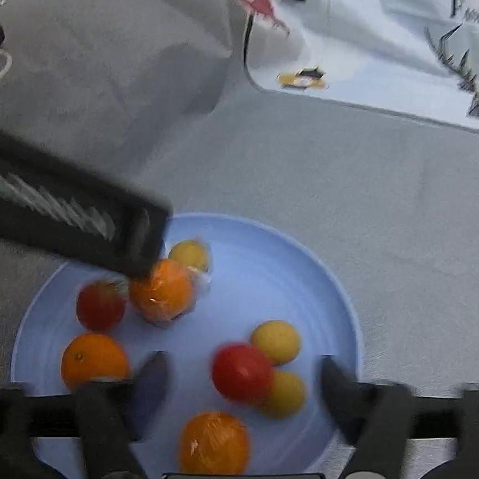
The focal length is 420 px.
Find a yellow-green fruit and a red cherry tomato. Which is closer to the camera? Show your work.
Yellow-green fruit: at (277, 339), depth: about 22.5 cm
Red cherry tomato: at (240, 369), depth: about 19.4 cm
Depths: 19.4 < 22.5
Answer: red cherry tomato
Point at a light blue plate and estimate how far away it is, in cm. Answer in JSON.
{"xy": [264, 276], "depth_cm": 26.9}
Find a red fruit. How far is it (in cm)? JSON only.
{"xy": [102, 299], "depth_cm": 23.2}
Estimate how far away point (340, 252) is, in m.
0.297
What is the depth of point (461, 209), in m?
0.321
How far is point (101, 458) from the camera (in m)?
0.063
